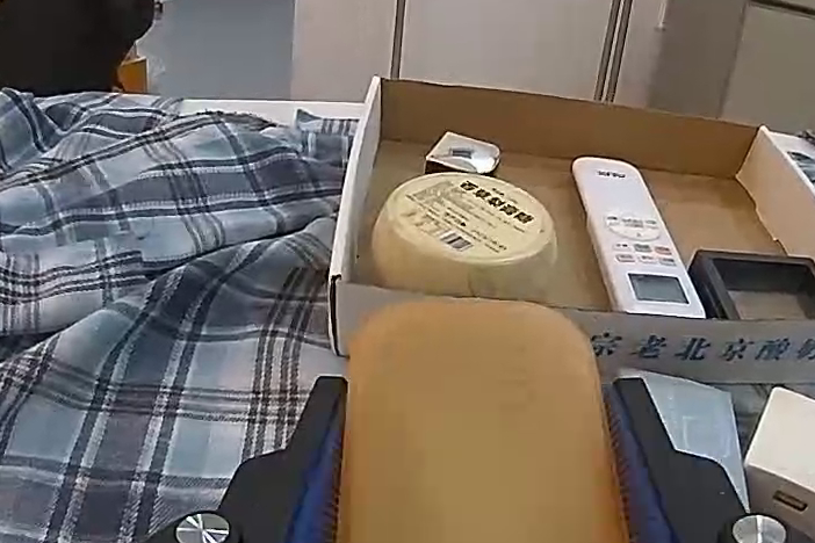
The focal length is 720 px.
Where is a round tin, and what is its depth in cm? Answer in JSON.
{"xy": [464, 227], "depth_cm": 26.8}
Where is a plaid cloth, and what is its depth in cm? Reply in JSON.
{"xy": [15, 356], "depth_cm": 22.2}
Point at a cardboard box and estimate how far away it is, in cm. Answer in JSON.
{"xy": [794, 211], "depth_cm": 37.3}
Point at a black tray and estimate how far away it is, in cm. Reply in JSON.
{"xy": [766, 284], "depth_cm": 33.6}
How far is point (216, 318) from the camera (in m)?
0.277
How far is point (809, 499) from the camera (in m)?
0.209
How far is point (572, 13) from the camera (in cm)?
175.1
